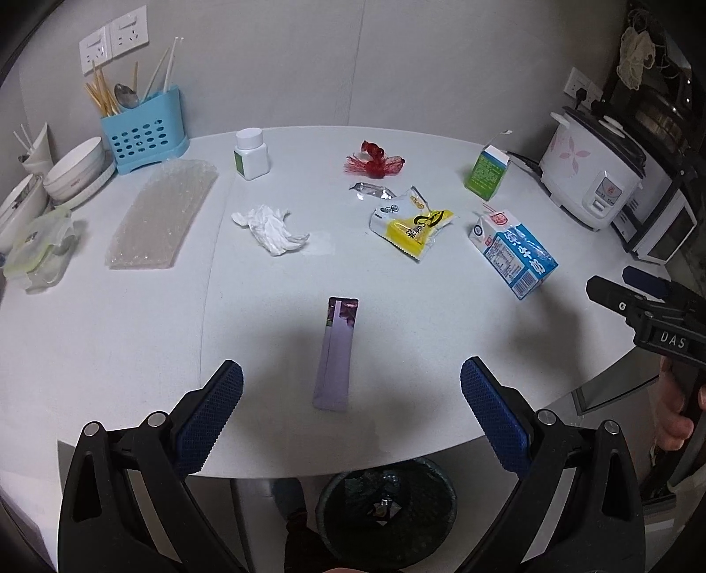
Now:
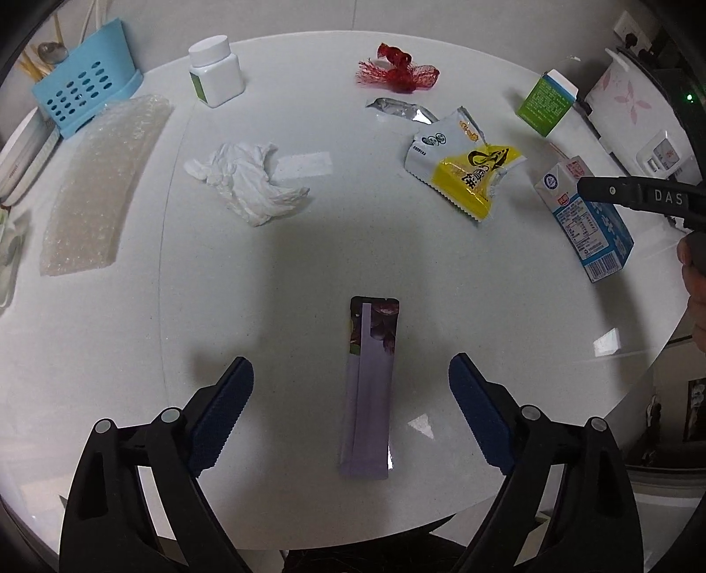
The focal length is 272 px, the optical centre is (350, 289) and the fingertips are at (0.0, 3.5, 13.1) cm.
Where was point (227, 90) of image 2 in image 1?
[259, 169]
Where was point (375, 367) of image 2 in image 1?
[341, 334]
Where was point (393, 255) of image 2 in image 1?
[358, 276]
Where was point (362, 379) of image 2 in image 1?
[332, 341]
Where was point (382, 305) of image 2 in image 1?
[348, 302]
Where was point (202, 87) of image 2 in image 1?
[242, 164]
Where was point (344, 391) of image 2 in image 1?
[321, 348]
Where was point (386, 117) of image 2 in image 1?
[363, 196]
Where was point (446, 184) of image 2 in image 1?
[394, 237]
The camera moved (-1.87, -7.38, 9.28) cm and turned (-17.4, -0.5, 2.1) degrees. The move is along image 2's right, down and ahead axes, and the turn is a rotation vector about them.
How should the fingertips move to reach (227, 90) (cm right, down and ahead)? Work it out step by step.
In image 1: (259, 169)
Lens distortion: too large to triangulate
Depth ≈ 18.6 cm
Right of the camera ≈ -11.6 cm
Down from the camera ≈ -18.9 cm
Offset = (right, down, depth) - fingertips = (-11.6, -18.9, 18.6) - (0.0, 3.5, 13.1) = (-11.6, -22.4, 5.5) cm
Would the fingertips close on that exact spot? no
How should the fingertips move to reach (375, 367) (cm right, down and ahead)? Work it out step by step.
In image 1: (341, 334)
Lens distortion: small
Corrected for the turn = (341, 334) rotated by (17.4, 0.5, -2.1) degrees = (344, 251)
Disparity in y = 251 - 367 = -116 px
Pixels from centre = 251 - 289 = -38 px
Depth = (focal length * move down - pixels from centre * move ahead) / disparity = (272 * (-7.38) - (-38) * 9.28) / (-116) = (-2007.36 - (-352.64)) / (-116) = -1654.72 / (-116) = 14.3 cm
Right of the camera = (x - centre x) * depth / focal length = (375 - 350) * 14.3 / 272 = 1.3 cm
Down from the camera = (y - centre y) * depth / focal length = (367 - 289) * 14.3 / 272 = 4.1 cm
Offset = (right, down, depth) - fingertips = (1.3, 4.1, 14.3) - (0.0, 3.5, 13.1) = (1.3, 0.6, 1.2) cm
Would the fingertips close on that exact spot? maybe
